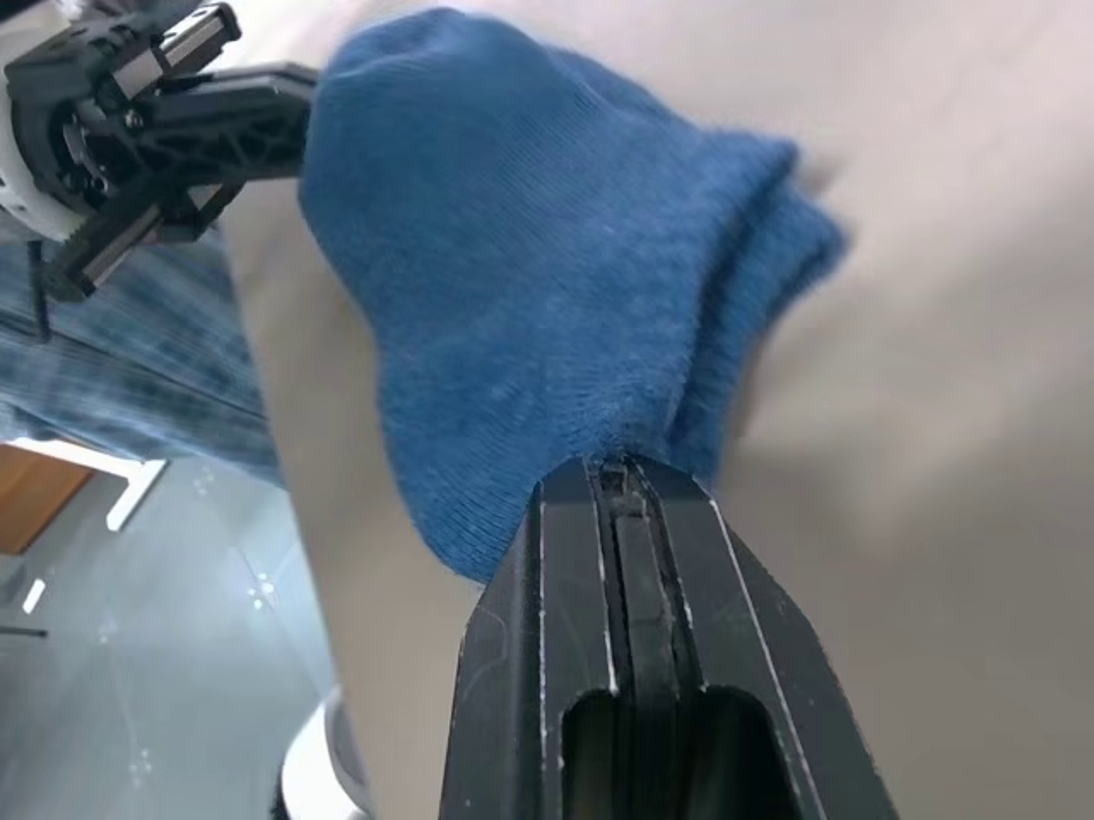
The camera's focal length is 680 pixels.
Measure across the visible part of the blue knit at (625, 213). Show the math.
Physical size ≈ 9.1 cm
Edges: (373, 329), (785, 140)
Size in the image = √((785 − 373)² + (329 − 140)²) = 453 px
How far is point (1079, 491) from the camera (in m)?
0.088
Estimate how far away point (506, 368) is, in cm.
11.8
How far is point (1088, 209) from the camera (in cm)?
10.0
